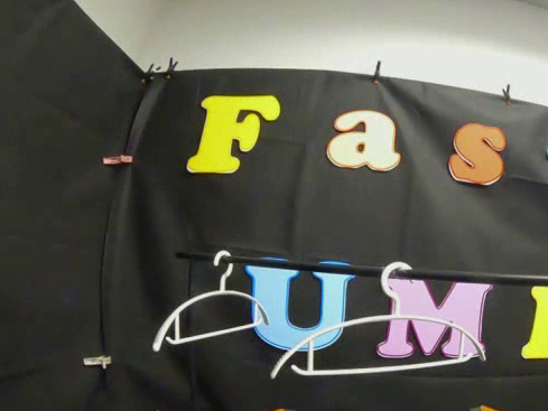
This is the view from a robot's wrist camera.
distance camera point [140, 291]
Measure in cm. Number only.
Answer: 109.7
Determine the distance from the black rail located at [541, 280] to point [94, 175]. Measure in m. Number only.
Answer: 1.195
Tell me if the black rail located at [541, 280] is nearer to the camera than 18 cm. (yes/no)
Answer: No.
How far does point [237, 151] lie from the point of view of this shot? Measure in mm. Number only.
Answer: 1146
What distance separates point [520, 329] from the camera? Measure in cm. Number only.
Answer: 85.8
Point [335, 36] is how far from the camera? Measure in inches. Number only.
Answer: 62.7
